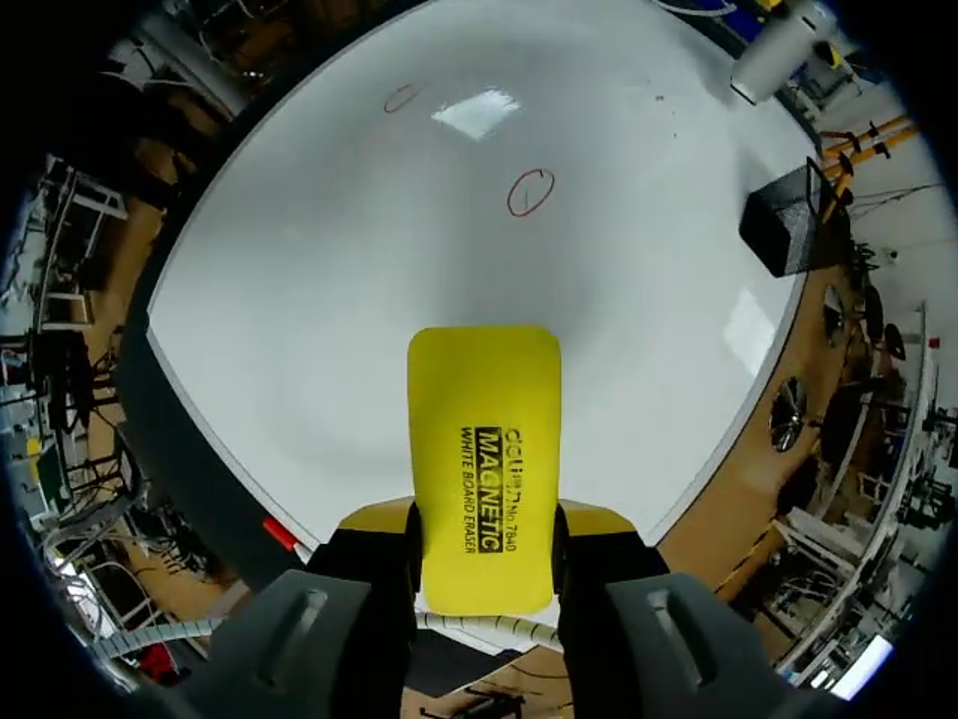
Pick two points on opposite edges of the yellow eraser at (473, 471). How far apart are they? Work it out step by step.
Real size ≈ 4.3 cm
Endpoints: (413, 471), (557, 471)
Size in the image = 557 - 413 = 144 px
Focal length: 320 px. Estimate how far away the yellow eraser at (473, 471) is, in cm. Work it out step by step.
Depth = focal length · real size / size in the image = 320 · 4.3 / 144 = 9.6 cm
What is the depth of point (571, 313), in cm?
21.3
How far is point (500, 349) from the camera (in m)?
0.094
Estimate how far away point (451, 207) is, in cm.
20.9
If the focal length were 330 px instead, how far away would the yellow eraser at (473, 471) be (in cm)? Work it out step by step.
Depth = focal length · real size / size in the image = 330 · 4.3 / 144 = 9.9 cm
